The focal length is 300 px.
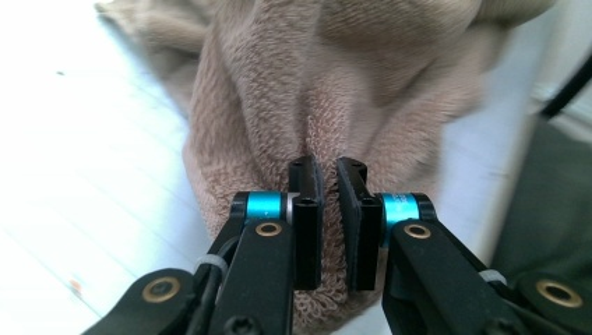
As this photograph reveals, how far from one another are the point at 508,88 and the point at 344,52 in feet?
0.470

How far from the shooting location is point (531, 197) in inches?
10.16

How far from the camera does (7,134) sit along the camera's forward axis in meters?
0.168

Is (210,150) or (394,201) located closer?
(394,201)

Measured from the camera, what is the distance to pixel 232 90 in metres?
0.122

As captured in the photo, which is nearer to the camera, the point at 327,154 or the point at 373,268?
the point at 373,268

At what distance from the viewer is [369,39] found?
151 millimetres

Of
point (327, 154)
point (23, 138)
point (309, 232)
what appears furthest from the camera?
point (23, 138)

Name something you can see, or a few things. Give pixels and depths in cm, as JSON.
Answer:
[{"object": "towel", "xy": [335, 69], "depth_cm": 13.9}]

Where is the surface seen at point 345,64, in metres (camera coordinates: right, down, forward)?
(0.023, -0.049, 0.144)

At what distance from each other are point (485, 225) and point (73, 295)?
0.204 m

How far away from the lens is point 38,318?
12.8 cm

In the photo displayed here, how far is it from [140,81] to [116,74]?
0.056ft

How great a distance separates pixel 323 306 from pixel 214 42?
114mm

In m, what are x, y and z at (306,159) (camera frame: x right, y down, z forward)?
(0.003, -0.003, 0.101)

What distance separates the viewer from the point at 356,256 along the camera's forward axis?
79 millimetres

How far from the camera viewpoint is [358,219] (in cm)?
7.8

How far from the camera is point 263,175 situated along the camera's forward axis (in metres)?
0.114
